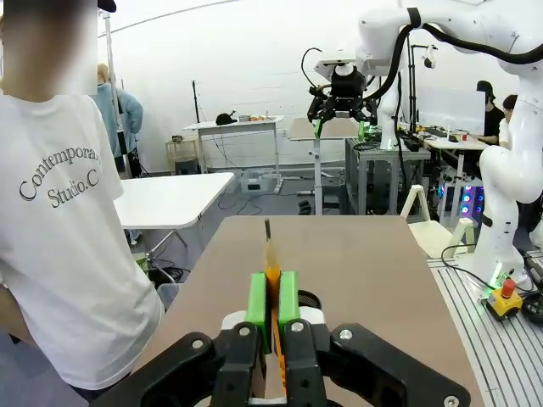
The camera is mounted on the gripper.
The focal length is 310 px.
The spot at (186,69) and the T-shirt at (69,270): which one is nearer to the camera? the T-shirt at (69,270)
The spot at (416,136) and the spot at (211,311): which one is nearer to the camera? the spot at (211,311)
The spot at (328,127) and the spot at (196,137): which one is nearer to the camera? the spot at (328,127)
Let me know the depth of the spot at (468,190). ~2.47 m
